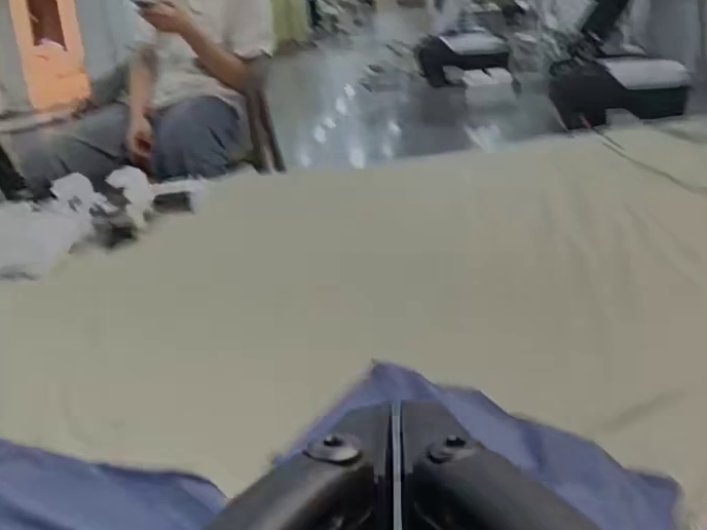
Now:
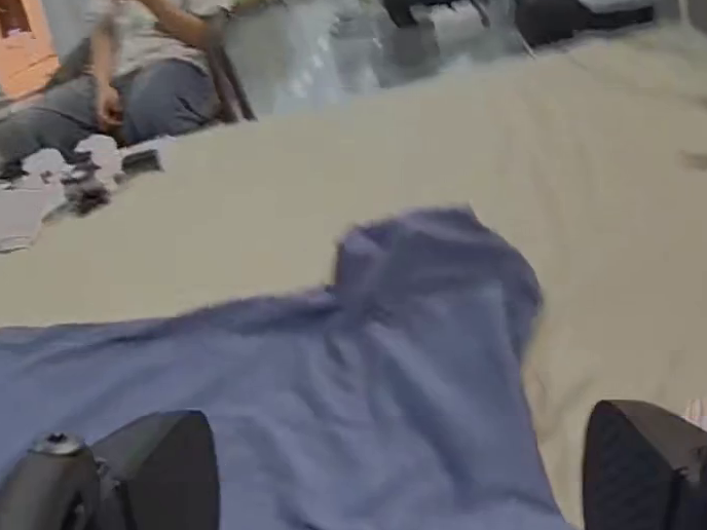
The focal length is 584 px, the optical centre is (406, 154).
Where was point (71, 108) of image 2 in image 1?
[103, 138]
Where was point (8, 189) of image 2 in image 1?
[33, 210]
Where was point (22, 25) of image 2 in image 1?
[55, 36]
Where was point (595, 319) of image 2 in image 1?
[634, 420]
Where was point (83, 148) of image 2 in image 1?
[116, 181]
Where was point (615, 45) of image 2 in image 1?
[654, 133]
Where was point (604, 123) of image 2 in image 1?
[646, 215]
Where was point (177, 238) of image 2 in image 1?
[207, 287]
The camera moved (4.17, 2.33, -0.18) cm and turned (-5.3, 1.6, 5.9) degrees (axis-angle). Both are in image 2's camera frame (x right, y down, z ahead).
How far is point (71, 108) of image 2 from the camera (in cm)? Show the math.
Same point in image 1: (103, 138)
Lens distortion: too large to triangulate
Depth by eye ≈ 144.9 cm
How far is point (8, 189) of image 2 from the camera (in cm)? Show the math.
Same point in image 1: (33, 210)
Lens distortion: too large to triangulate
Depth by eye ≈ 97.7 cm
